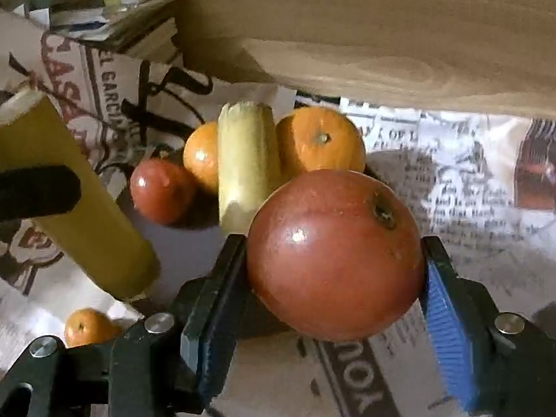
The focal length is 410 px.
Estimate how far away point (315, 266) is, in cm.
9.4
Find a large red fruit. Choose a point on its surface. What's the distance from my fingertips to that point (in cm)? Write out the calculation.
Where the fingertips would meet: at (334, 259), depth ≈ 12.9 cm
Large red fruit: at (336, 265), depth ≈ 9.4 cm
Ahead = object depth − fingertip depth = 9.4 − 12.9 = -3.5 cm
Right of the fingertips ≈ 0.0 cm
Down from the fingertips ≈ -0.9 cm
Straight-line distance = √(ahead² + right² + down²) = √((-3.5)² + 0.0² + (-0.9)²) = 3.6 cm
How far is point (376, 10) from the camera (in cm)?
30.7
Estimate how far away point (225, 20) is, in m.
0.36
